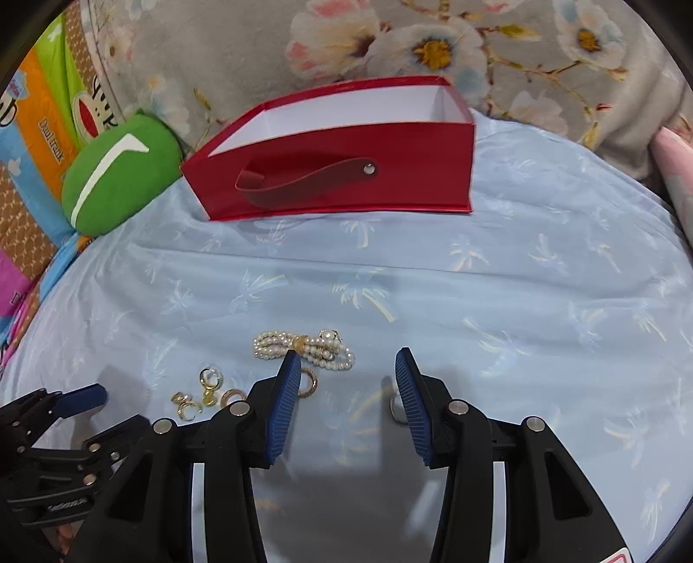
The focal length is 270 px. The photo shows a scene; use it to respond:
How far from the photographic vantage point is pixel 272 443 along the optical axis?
0.224 feet

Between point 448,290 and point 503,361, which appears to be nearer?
point 503,361

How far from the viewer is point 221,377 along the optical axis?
0.516ft

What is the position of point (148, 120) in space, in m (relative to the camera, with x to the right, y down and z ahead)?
(-0.507, -0.433, 0.434)

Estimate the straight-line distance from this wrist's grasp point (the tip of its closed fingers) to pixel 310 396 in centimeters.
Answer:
3.5

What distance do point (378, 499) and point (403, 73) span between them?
1.814 ft

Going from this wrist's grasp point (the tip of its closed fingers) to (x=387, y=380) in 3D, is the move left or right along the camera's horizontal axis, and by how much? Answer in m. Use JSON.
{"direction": "right", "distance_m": 0.021}

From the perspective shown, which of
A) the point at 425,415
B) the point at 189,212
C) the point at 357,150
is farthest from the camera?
the point at 189,212

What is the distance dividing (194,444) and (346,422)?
0.085 m

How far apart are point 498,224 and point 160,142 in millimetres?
705

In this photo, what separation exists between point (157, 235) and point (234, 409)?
1.272ft

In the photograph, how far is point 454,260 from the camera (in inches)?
8.11

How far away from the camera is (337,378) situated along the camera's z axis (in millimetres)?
149

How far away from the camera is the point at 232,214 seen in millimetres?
308

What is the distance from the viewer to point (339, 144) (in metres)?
0.211

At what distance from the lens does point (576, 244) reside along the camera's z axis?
197 millimetres

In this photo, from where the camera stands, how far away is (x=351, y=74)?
1.214 ft

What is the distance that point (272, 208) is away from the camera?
290mm

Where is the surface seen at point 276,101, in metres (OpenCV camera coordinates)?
(-0.128, -0.340, 0.384)

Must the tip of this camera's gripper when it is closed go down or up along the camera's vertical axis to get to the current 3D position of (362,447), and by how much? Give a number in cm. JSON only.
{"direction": "down", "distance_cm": 4.3}

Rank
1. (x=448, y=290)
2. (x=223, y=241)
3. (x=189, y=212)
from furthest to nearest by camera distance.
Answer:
(x=189, y=212)
(x=223, y=241)
(x=448, y=290)

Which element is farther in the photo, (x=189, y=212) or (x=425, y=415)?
(x=189, y=212)

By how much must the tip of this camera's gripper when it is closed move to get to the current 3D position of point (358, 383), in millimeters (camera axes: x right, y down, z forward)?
(5, 16, 16)

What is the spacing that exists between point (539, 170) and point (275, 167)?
34.2 cm

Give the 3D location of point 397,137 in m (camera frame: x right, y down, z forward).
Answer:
(0.041, -0.129, 0.196)

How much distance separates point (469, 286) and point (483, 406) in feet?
0.286

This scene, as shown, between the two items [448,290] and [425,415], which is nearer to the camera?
[425,415]
